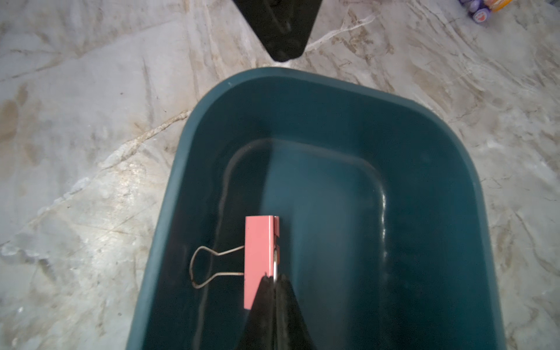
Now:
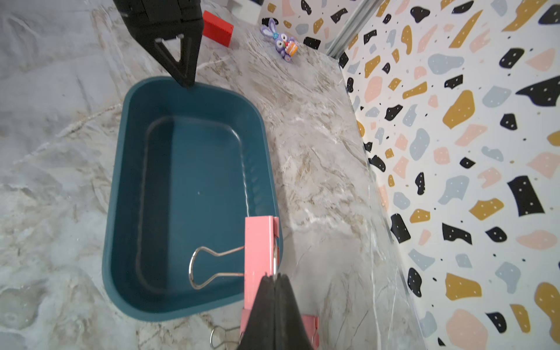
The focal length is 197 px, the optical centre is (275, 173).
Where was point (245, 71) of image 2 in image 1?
[399, 45]
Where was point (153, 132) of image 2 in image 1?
[238, 169]
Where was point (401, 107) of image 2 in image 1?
out of view
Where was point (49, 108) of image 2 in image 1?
[99, 117]
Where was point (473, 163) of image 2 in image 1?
out of view
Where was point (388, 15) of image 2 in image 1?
out of view
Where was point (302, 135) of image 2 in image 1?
[497, 181]
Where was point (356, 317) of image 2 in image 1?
out of view
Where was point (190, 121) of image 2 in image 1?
[299, 147]
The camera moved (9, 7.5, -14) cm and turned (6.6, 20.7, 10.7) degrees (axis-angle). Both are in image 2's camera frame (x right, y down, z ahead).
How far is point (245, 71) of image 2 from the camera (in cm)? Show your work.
Same point in image 1: (399, 45)
Lens distortion: small, but non-square pixels can throw off triangulation
Depth ≈ 40.6 cm
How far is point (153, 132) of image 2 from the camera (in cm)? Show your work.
Same point in image 1: (238, 169)
Lens distortion: small
Corrected for the turn = (238, 169) rotated by (-6.6, -20.7, -10.7) degrees = (157, 208)
Disparity in y = 208 − 132 = 76 px
Pixels from centre = 208 − 173 = 35 px
Depth = (focal length × move down − pixels from centre × move ahead) ÷ disparity = (197 × 7.5 − 35 × (-14)) ÷ 76 = (1477.5 − (-490)) ÷ 76 = 1967.5 ÷ 76 = 25.9 cm
